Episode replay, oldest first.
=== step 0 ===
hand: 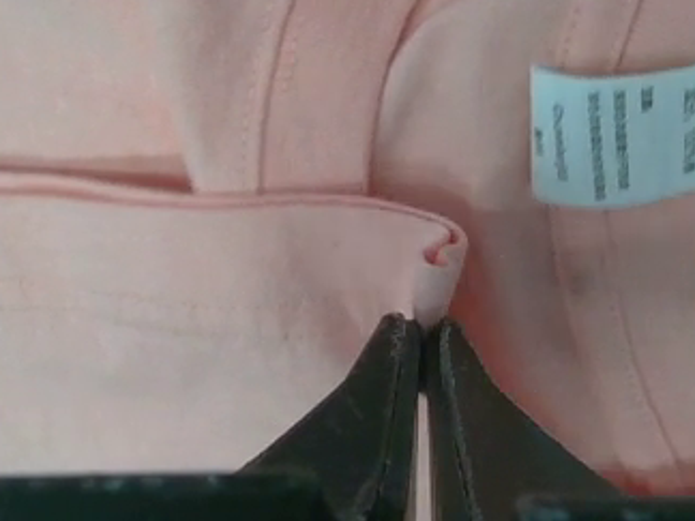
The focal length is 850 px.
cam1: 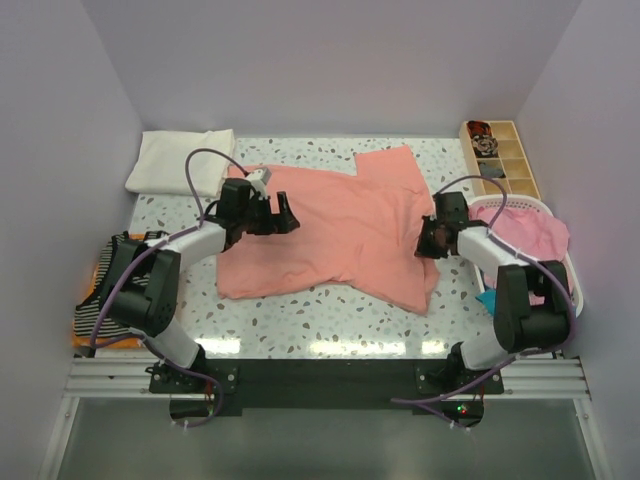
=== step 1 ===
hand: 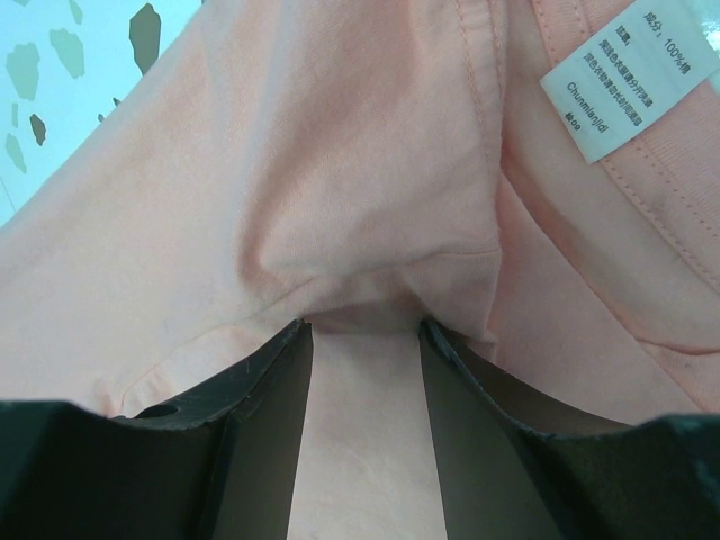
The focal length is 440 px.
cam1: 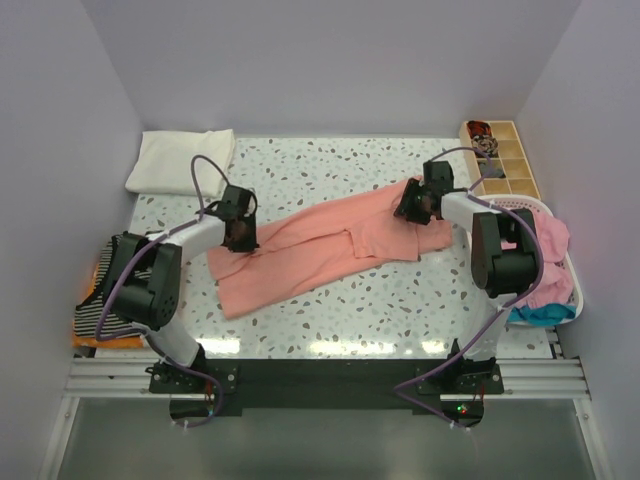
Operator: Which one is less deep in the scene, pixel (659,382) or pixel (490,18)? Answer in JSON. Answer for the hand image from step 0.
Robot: {"value": "pixel (490,18)"}
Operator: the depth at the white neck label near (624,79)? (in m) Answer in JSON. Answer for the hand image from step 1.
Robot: {"value_m": 0.110}
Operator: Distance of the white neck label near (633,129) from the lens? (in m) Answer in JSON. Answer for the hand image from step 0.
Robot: {"value_m": 0.134}
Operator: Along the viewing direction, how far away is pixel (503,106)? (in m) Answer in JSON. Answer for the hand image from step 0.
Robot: {"value_m": 0.145}
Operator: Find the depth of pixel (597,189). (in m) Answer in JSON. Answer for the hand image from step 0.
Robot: {"value_m": 0.143}
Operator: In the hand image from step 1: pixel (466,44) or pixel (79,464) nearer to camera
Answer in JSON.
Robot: {"value": "pixel (79,464)"}
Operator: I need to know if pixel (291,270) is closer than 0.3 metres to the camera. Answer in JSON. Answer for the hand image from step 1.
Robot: {"value": true}
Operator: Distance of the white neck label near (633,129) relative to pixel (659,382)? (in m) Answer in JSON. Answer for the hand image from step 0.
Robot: {"value_m": 0.055}
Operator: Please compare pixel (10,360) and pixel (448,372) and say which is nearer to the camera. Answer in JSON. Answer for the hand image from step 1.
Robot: {"value": "pixel (448,372)"}
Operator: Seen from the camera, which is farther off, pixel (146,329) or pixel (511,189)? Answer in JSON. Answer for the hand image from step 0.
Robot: {"value": "pixel (146,329)"}
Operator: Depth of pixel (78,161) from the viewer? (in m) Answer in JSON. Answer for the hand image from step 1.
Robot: {"value_m": 0.178}
